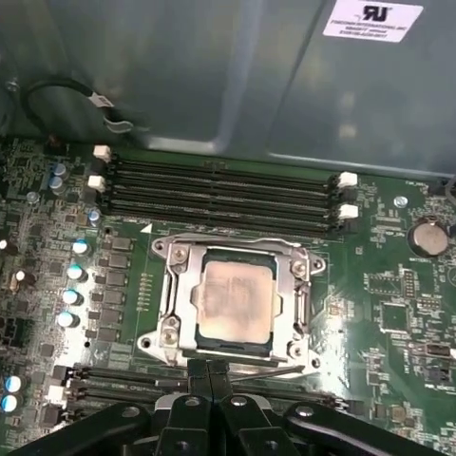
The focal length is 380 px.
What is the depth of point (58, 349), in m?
0.206
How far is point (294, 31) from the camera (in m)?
0.146
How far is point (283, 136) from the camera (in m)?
0.216
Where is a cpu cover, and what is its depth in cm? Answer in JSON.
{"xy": [184, 304], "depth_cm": 20.8}
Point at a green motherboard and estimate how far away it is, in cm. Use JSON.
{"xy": [415, 313], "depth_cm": 21.5}
